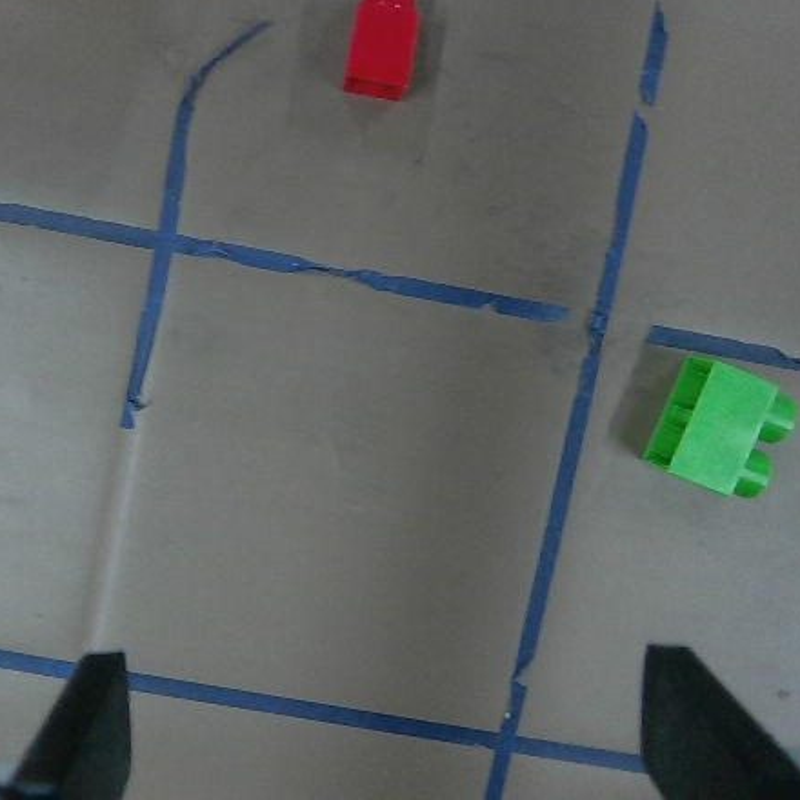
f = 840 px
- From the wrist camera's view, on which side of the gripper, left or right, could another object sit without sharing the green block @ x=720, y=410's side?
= left
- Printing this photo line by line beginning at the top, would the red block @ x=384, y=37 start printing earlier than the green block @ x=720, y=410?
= yes
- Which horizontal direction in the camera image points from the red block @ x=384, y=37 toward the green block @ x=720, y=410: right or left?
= right
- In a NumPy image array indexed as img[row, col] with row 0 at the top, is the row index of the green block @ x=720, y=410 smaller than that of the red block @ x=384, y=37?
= no
